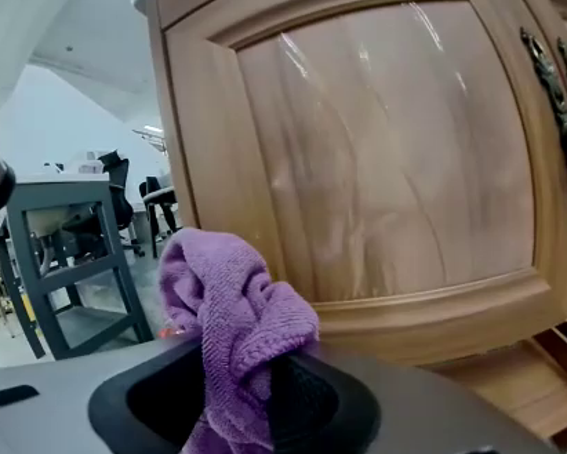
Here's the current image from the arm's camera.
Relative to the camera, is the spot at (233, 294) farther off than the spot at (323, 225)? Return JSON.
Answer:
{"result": false}
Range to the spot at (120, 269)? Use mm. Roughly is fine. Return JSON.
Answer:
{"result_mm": 641}
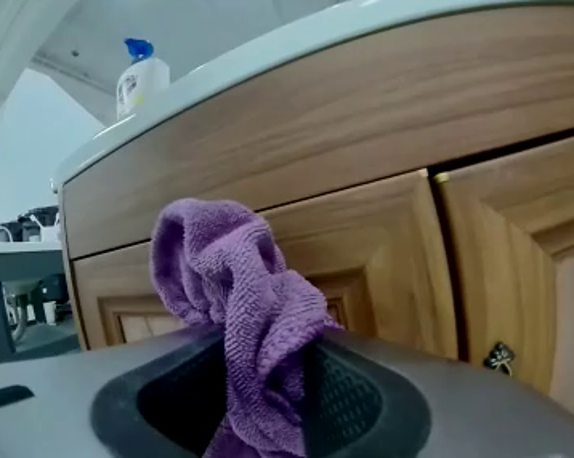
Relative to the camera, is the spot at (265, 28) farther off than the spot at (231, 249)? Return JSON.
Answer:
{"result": true}
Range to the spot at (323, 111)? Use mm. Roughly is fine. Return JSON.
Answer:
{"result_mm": 105}
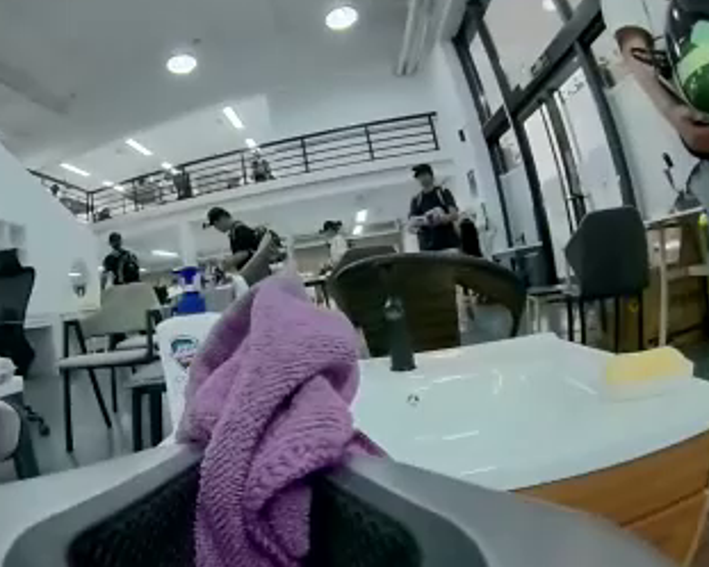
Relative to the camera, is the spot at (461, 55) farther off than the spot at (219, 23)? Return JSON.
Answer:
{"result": true}
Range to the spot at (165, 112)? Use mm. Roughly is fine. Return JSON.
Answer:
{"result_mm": 5289}
